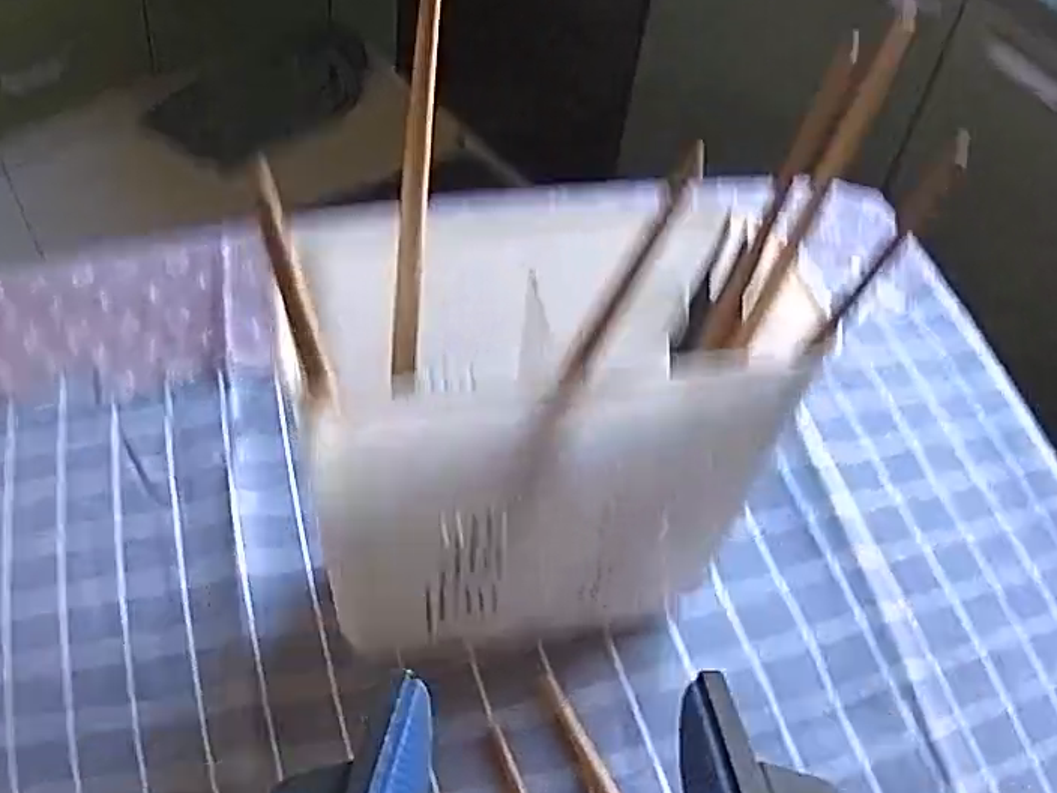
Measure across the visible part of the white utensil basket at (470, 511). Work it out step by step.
True span ≈ 13.0 cm
Opposite edges: (301, 433), (799, 400)
Apparent span = √((799 - 301)² + (433 - 400)²) = 499 px
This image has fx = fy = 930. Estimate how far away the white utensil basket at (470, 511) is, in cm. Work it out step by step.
Distance from the camera = focal length · true span / apparent span = 930 · 13.0 / 499 = 24.2 cm
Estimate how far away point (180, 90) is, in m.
1.676
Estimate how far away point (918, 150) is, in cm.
86.1
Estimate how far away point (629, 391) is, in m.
0.224
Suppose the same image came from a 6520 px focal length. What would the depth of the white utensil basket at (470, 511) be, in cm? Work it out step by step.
Distance from the camera = focal length · true span / apparent span = 6520 · 13.0 / 499 = 169.9 cm
